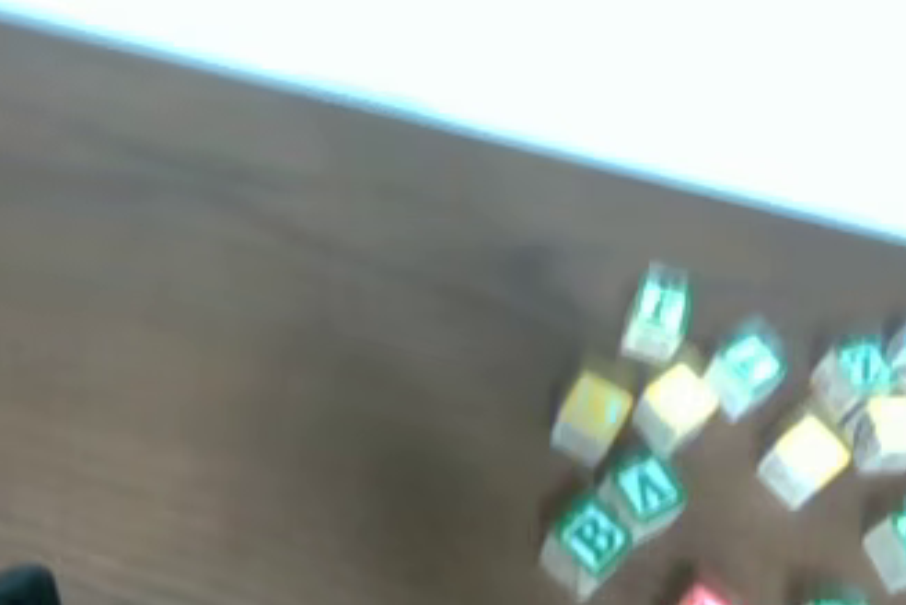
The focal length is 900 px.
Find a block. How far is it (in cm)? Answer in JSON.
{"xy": [805, 457], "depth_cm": 46.0}
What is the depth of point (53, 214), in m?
0.521
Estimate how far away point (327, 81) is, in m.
0.608
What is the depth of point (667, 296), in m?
0.507
